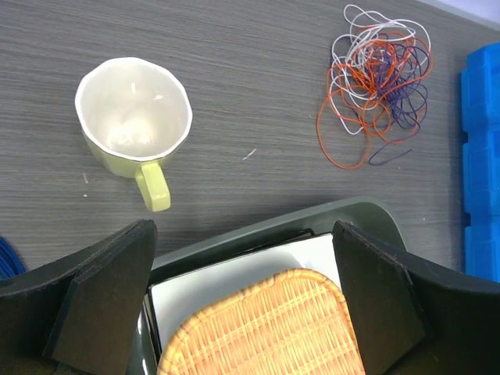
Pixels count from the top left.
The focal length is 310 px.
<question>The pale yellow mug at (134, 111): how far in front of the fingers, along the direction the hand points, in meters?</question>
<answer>0.180 m</answer>
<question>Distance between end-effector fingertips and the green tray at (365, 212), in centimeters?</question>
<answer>28.5 cm</answer>
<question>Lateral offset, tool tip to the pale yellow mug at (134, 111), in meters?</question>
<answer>left by 0.113 m</answer>
